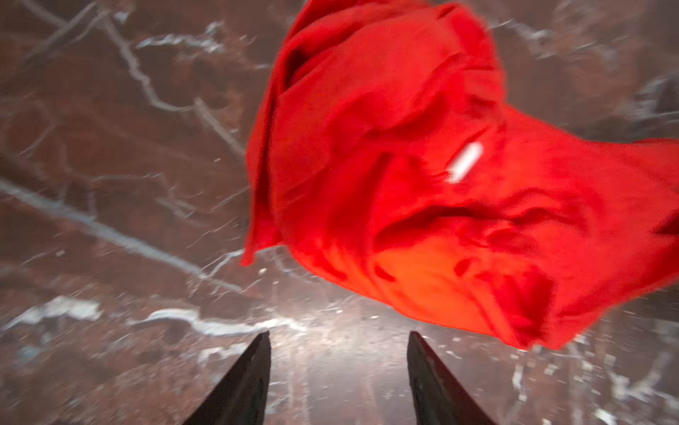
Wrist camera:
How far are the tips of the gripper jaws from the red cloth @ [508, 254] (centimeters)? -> Close to 14.4 cm.
